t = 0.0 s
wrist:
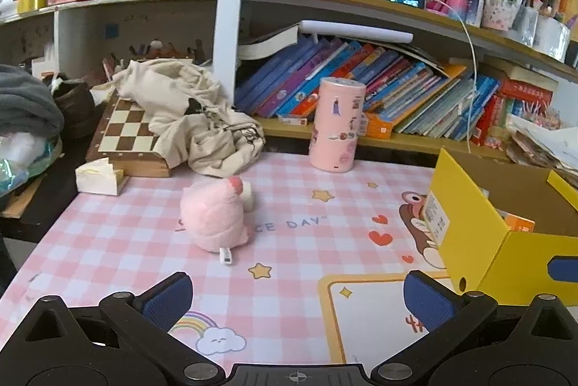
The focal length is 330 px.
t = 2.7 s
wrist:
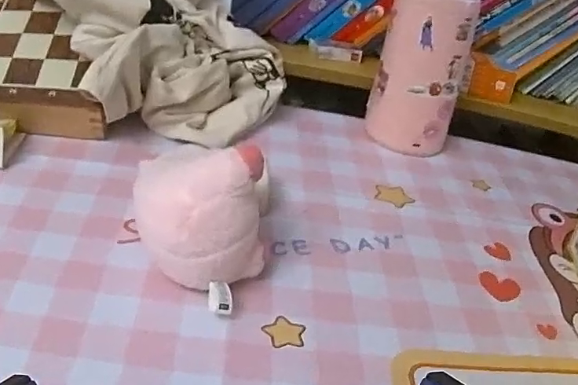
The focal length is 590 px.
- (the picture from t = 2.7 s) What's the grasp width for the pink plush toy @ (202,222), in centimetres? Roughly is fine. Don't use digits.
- Seven centimetres
